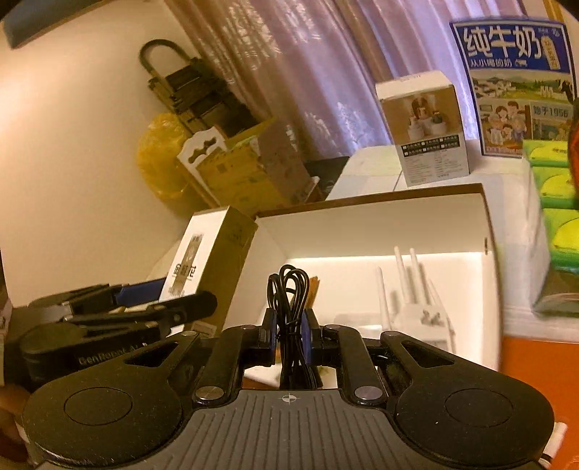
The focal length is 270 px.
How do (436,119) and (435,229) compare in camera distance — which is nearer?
(435,229)

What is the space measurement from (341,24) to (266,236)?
1.239 metres

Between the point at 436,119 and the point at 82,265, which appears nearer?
the point at 436,119

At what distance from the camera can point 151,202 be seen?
1.437 metres

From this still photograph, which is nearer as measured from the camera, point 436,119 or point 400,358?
point 400,358

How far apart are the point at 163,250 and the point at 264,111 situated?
1140 millimetres

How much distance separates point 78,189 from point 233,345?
1534 millimetres

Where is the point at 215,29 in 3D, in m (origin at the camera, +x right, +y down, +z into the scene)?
(-0.474, -1.420, 1.263)

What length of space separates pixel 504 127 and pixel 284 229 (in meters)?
0.463

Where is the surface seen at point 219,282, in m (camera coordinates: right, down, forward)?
(-0.055, 0.026, 0.207)

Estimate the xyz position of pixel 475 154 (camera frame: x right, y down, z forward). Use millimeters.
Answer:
(388, -199, 441)

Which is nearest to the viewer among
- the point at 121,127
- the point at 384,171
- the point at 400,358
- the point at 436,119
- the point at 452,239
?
the point at 400,358

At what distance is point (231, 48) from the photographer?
4.458 ft

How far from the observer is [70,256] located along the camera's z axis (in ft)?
3.572

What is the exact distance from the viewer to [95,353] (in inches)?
3.97

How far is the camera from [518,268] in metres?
0.262

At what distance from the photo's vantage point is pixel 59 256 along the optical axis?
3.406 ft

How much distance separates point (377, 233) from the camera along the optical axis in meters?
0.365

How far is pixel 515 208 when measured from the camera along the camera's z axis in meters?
0.317

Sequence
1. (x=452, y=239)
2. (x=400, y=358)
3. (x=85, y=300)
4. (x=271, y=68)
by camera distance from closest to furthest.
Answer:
(x=400, y=358) → (x=85, y=300) → (x=452, y=239) → (x=271, y=68)

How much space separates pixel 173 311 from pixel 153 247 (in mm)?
1514

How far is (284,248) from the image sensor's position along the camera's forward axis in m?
0.481

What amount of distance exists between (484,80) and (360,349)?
1.679 feet
